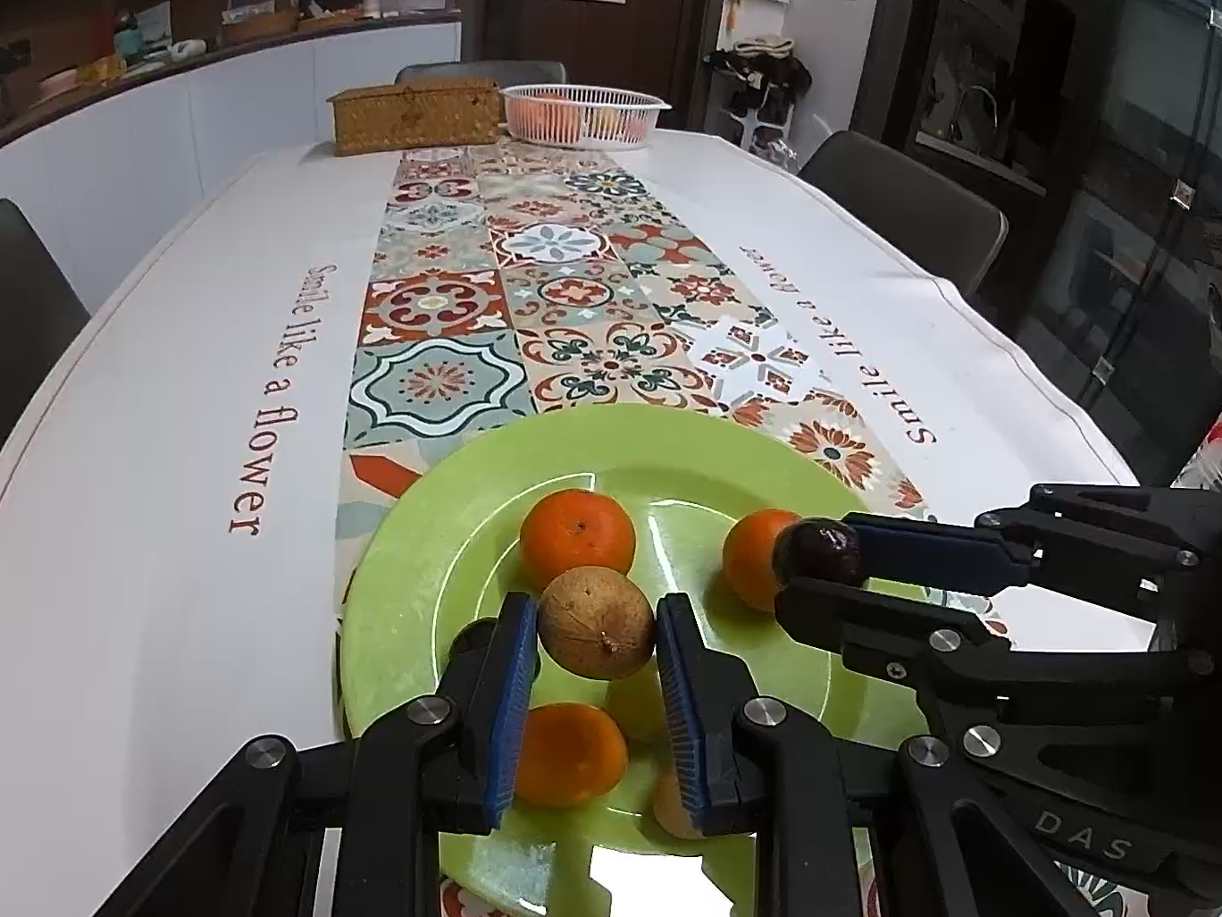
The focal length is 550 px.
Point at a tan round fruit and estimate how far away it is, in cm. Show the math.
Pixel: (594, 618)
Edges: (595, 567), (595, 678)
Size in pixels = 678 - 567 = 111 px
Real size: about 2.5 cm
Distance = focal length * real size / size in pixels = 550 * 2.5 / 111 = 12.4 cm
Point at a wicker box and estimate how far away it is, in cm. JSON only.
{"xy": [421, 113], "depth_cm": 65.3}
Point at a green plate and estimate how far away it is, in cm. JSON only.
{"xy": [594, 876], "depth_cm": 12.3}
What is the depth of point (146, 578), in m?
0.183
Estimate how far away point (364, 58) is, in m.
1.204
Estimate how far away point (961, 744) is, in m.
0.067
